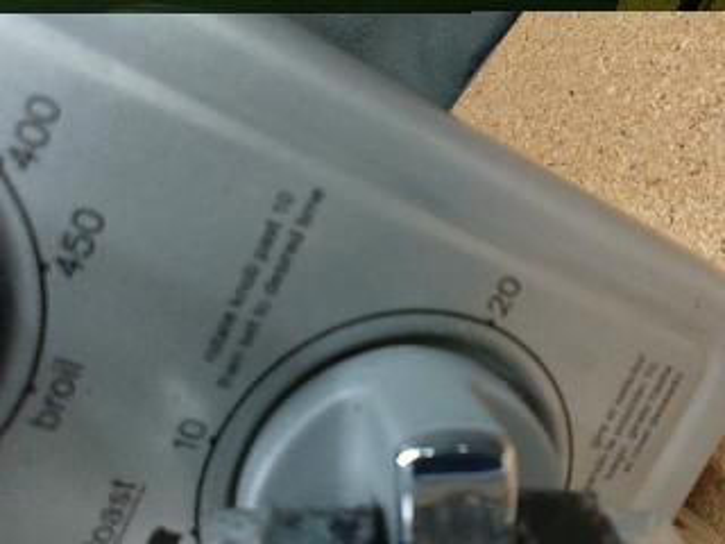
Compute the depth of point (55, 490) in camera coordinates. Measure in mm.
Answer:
66 mm
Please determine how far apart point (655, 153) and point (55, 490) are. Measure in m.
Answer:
0.202 m
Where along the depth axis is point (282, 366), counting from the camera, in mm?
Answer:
69 mm
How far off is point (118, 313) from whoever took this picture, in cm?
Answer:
6.3 cm
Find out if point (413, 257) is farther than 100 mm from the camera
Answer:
no
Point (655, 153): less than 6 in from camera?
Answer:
no
